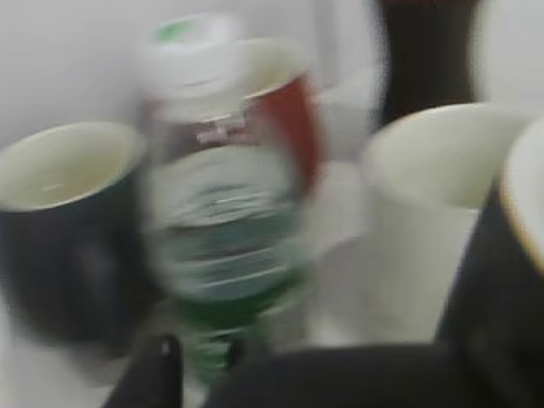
I'd like the distance from the camera to the spot at x=325, y=74. In millimeters, please. Number only.
586

In this picture, how far from the camera is the spot at x=7, y=47, in millimeters? Number only.
412

Estimate how far from the lens the spot at x=114, y=125 is. In millimeters, please. Number only.
403

how far is the spot at x=114, y=125 from the spot at x=58, y=384 in real life
In millimeters, please. Number only.
133

